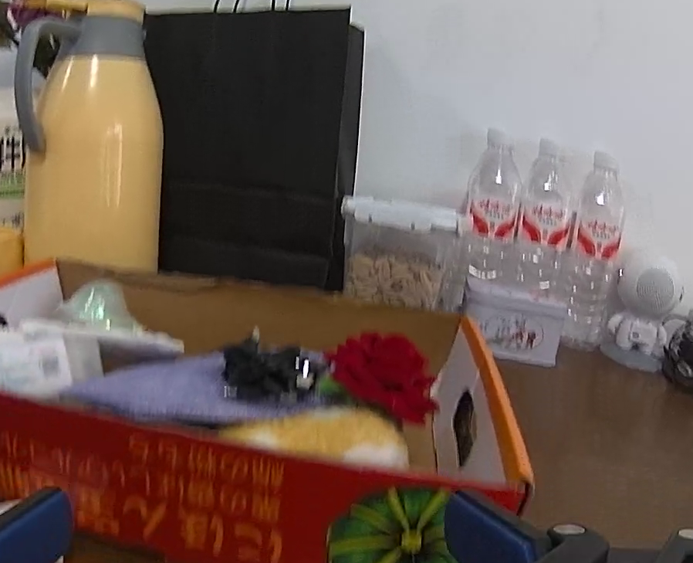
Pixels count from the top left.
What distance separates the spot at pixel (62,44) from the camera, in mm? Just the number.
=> 478
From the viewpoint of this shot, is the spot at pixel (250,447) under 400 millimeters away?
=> yes
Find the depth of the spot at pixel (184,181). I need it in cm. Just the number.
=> 61.7
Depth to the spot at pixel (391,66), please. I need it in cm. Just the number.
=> 66.0
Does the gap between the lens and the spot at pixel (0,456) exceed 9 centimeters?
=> yes
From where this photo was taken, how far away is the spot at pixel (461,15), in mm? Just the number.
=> 631
